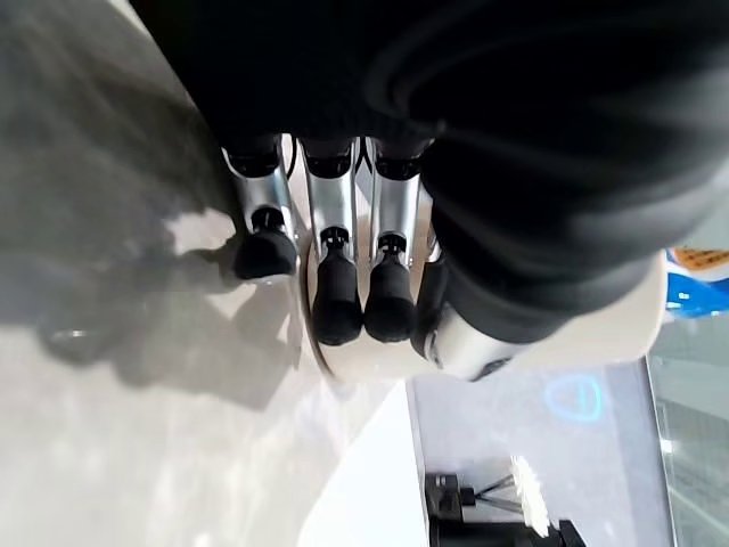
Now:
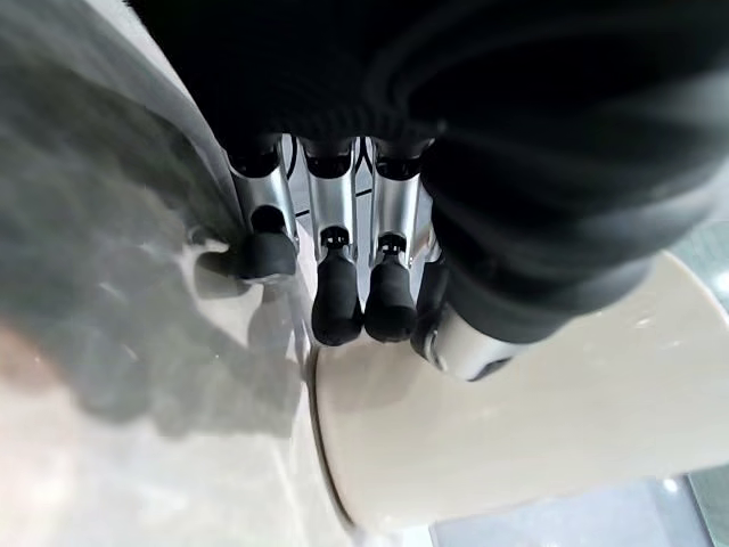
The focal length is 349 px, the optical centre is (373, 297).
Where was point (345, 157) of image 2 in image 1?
on the gripper
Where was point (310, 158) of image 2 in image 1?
on the gripper
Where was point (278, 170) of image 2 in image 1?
on the gripper
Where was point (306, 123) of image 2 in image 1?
on the gripper
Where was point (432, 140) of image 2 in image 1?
on the gripper
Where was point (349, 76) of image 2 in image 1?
on the gripper
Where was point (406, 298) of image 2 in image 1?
on the gripper
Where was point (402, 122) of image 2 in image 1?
on the gripper
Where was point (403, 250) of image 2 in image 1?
on the gripper
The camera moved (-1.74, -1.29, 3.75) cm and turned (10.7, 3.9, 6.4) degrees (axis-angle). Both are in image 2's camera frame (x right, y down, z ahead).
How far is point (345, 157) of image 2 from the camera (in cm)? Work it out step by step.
Match in image 1: it moves with the camera, so can't triangulate
Estimated depth: about 11.9 cm
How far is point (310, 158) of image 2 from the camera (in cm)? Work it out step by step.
Match in image 1: it moves with the camera, so can't triangulate
Estimated depth: about 11.5 cm
